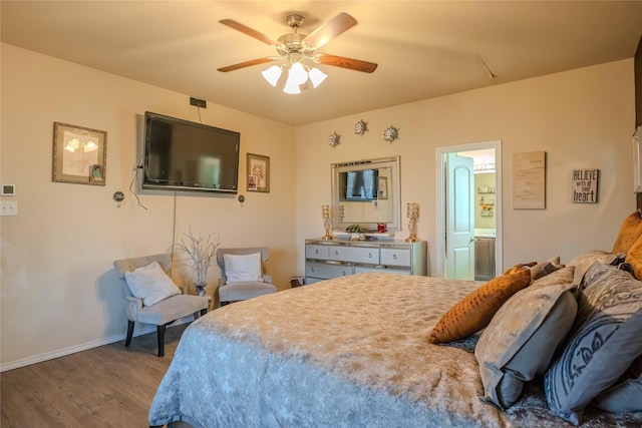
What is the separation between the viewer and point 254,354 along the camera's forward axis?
1.49m

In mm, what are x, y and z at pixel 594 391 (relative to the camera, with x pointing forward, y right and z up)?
(913, 701, -455)

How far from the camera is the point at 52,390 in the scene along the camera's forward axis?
2.56 m

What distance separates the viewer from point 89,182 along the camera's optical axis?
3418 millimetres

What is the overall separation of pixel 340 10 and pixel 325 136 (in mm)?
2891

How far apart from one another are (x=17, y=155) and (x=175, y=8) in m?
1.89

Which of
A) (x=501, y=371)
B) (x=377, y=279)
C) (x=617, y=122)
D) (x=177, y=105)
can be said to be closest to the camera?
(x=501, y=371)

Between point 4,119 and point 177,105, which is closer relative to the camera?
point 4,119

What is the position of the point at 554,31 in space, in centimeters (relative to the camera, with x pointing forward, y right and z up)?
(274, 180, 141)

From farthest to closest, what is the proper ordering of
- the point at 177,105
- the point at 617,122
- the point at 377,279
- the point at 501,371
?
the point at 177,105 → the point at 617,122 → the point at 377,279 → the point at 501,371

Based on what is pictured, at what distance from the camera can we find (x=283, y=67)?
9.77 ft

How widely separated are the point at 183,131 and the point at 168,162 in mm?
390

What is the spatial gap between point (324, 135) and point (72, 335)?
153 inches

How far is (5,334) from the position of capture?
2930 mm

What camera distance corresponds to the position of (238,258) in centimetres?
425

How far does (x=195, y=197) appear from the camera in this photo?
4297mm

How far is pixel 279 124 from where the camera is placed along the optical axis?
5.44 m

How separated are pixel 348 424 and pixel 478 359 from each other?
485 millimetres

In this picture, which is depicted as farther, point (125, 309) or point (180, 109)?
point (180, 109)

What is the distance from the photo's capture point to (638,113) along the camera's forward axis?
9.93ft

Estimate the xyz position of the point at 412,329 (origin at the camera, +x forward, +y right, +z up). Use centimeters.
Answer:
(162, 42, -52)

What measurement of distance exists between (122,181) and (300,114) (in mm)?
2451
